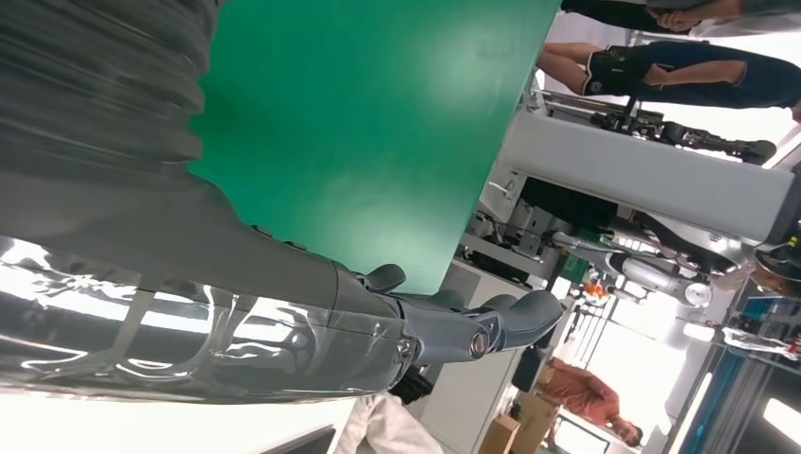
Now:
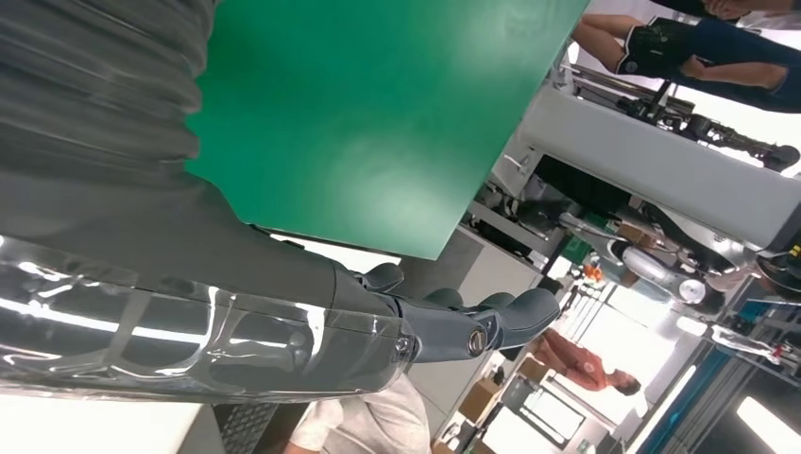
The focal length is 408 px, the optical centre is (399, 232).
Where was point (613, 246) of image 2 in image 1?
[611, 259]
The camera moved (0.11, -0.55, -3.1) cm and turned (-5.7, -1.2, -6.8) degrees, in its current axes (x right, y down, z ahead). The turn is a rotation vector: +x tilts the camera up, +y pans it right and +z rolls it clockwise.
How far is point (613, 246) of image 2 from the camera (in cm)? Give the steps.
Match in image 1: (611, 259)
Lens distortion: small
With the camera's turn undone = (611, 259) rotated by (5.7, 1.2, 6.8) degrees = (619, 244)
Disparity in x = 619 - 613 = 6 px, too small to triangulate
Depth ~ 157.1 cm
